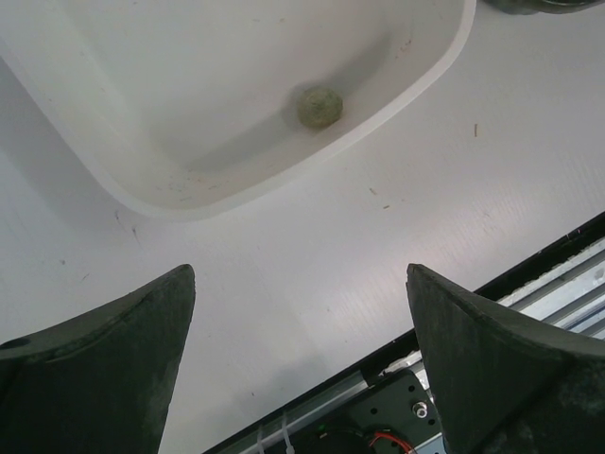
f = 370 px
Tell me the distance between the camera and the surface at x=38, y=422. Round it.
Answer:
0.06m.
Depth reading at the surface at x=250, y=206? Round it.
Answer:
0.32m.
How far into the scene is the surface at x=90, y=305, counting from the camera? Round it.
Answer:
0.32m.
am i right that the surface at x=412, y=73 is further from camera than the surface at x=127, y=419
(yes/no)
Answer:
Yes.
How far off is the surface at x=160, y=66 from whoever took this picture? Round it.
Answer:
0.30m.
